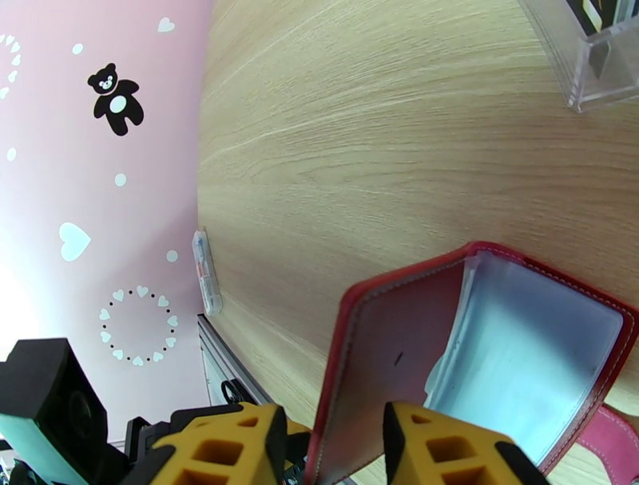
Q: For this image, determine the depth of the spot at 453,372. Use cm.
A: 14.6cm
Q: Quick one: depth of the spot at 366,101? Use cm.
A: 18.0cm
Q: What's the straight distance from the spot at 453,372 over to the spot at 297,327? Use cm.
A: 15.5cm
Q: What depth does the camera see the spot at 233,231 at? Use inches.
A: 14.9in
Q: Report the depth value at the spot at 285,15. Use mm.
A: 243mm
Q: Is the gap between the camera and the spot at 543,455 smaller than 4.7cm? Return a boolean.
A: false
